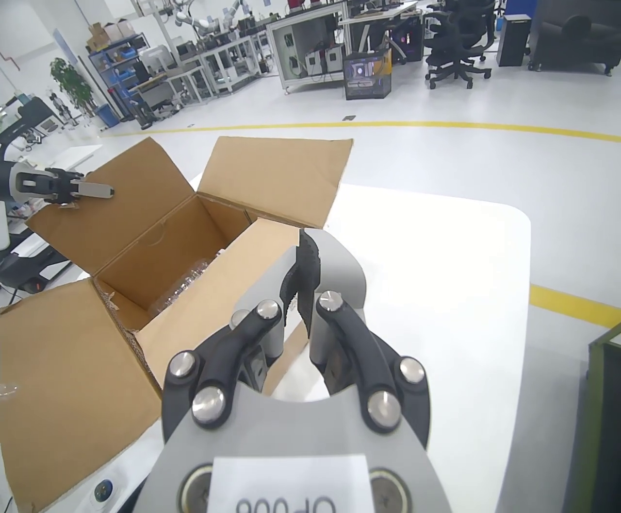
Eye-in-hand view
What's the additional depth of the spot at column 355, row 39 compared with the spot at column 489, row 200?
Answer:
By about 1.32 metres.
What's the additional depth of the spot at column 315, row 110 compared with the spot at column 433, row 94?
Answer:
By about 0.47 metres.
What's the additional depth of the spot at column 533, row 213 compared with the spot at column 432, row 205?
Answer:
By about 0.63 metres.
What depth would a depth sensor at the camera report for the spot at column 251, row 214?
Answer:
Close to 0.37 metres.
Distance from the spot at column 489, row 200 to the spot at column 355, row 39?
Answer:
It's about 2.56 metres.
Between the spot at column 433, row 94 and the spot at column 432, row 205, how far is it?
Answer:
Around 2.56 metres.
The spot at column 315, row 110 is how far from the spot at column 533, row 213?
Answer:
I get 2.43 metres.
